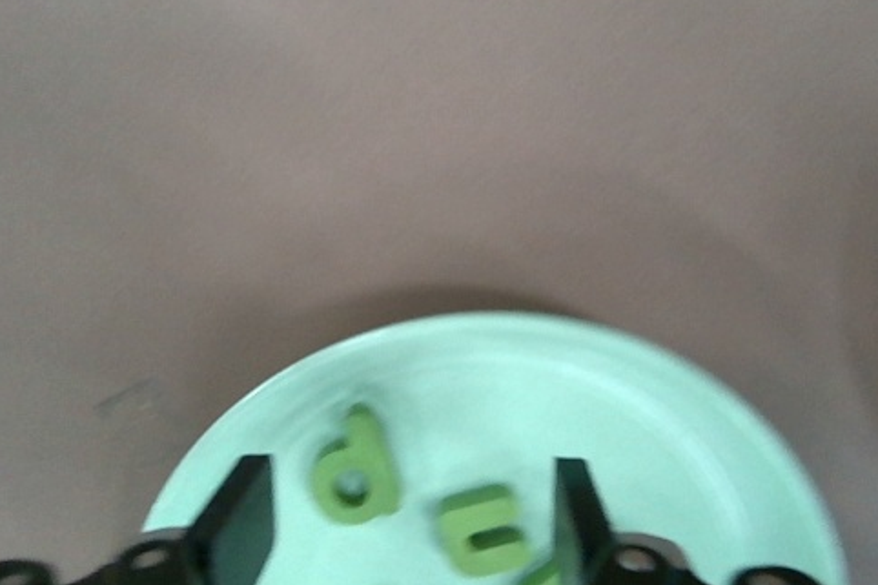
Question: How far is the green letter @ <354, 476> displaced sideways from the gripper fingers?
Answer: Left: 18 millimeters

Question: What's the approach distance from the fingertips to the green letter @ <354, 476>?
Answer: 33 millimeters

